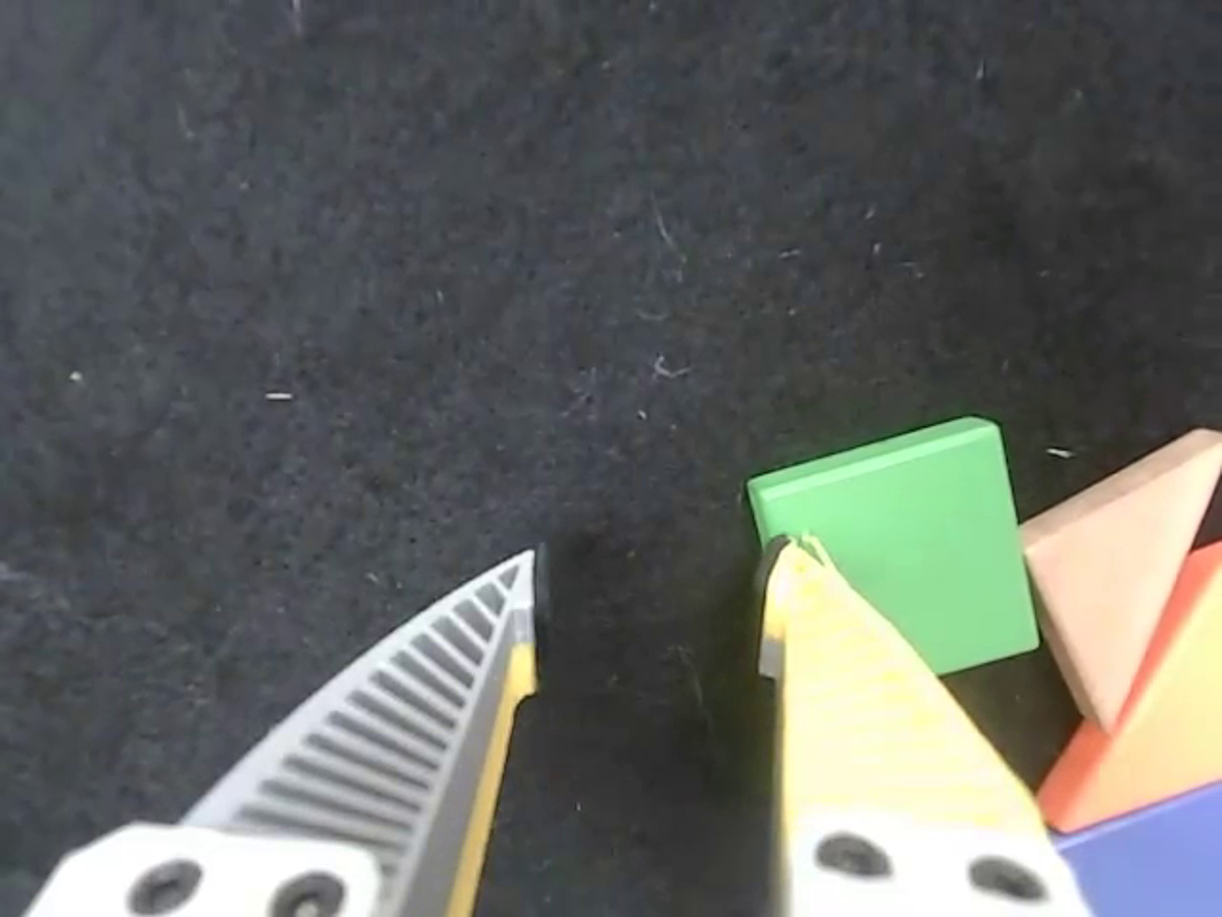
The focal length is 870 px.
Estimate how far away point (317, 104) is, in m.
0.111
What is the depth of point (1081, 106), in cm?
11.8
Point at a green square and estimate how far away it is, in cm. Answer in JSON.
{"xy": [909, 511], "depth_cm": 12.0}
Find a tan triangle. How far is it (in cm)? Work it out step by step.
Location: (1110, 549)
Edges: (1028, 524), (1174, 586)
Size in pixels = sqrt((1174 - 1028)**2 + (586 - 524)**2) = 159 px
True size ~ 2.3 cm
Distance from the camera = focal length * true size / size in pixels = 870 * 2.3 / 159 = 12.6 cm
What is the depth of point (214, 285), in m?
0.115
